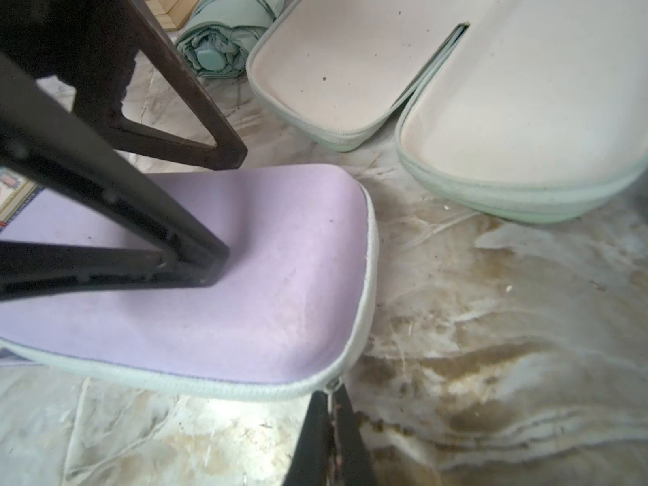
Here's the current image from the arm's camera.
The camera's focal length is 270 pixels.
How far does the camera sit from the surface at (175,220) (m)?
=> 0.067 m
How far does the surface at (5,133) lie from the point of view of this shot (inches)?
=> 1.7 in
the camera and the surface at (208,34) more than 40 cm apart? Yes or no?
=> No
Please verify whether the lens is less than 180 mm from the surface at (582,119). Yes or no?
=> Yes
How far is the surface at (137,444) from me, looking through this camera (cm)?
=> 12.4 cm
